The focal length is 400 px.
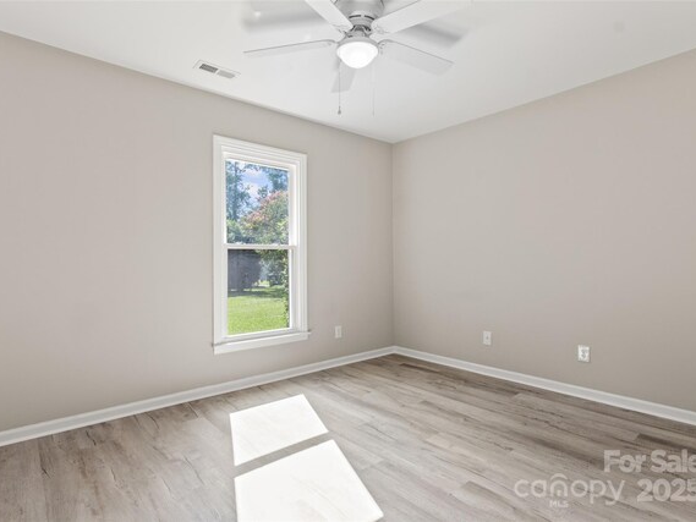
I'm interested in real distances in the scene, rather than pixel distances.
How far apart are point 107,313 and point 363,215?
2.75m

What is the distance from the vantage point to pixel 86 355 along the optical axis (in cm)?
270

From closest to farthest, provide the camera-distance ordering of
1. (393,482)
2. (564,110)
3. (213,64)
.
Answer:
(393,482), (213,64), (564,110)

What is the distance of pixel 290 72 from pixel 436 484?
9.42 ft

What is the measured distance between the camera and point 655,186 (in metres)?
2.91

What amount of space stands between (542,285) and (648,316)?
2.59 feet

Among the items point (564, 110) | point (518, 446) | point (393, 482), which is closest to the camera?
point (393, 482)

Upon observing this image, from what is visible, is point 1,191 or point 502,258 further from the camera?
point 502,258

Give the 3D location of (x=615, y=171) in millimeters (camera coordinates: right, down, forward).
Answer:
(2053, -686, 3089)

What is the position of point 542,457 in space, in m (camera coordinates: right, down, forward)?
(1.10, 1.12, 2.28)

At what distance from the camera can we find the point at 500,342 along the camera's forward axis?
3.82 meters

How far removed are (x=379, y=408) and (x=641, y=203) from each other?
247 cm

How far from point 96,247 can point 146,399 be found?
119 cm

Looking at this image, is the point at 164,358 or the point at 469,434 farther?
the point at 164,358

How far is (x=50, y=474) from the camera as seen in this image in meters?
2.07

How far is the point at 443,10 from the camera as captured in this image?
1.86 meters

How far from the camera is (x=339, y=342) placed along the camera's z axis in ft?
14.1

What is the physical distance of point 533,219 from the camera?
360 centimetres

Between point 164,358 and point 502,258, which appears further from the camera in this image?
point 502,258

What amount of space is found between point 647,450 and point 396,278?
287cm

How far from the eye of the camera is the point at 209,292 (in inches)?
131

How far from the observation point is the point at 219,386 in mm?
3348

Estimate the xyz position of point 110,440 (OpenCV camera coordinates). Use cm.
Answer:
(-150, 113, 246)
